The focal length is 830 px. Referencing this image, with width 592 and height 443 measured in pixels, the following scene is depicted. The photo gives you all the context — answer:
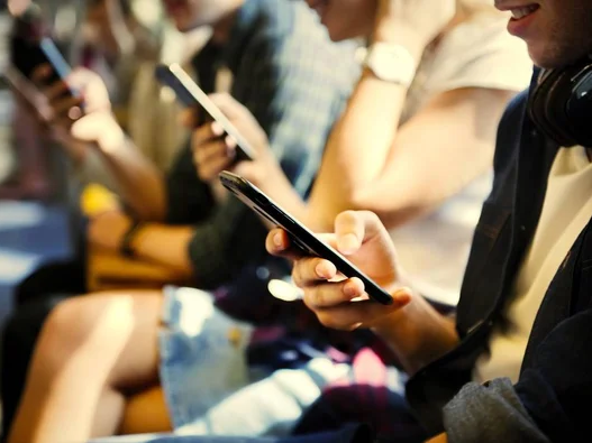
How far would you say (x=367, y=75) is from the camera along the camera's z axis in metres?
0.93

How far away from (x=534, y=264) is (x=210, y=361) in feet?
1.47

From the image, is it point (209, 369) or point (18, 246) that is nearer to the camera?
point (209, 369)

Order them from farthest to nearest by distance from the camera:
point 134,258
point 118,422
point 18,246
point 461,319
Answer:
1. point 18,246
2. point 134,258
3. point 118,422
4. point 461,319

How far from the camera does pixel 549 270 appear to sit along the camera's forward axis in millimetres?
778

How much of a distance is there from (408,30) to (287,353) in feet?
1.41

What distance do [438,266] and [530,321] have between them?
8.3 inches

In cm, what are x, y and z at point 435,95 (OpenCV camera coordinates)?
(15, -14, 93)

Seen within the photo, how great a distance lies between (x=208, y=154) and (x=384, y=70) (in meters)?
0.32

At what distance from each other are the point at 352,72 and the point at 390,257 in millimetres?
369

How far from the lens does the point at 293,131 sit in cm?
125

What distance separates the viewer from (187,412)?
3.29 feet

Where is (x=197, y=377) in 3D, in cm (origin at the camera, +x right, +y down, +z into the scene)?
(-12, 20, 105)

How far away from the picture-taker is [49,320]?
1165 millimetres

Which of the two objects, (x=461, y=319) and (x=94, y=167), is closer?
(x=461, y=319)

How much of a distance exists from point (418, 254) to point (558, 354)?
15.7 inches

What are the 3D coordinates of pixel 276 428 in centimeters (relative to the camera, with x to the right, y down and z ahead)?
(-2, 24, 95)

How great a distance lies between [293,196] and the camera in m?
1.13

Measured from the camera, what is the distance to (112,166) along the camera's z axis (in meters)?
1.69

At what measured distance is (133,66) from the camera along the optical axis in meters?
2.09

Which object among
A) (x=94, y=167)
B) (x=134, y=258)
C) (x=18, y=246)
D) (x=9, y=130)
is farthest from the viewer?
(x=9, y=130)

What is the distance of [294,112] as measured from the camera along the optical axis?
4.11 feet
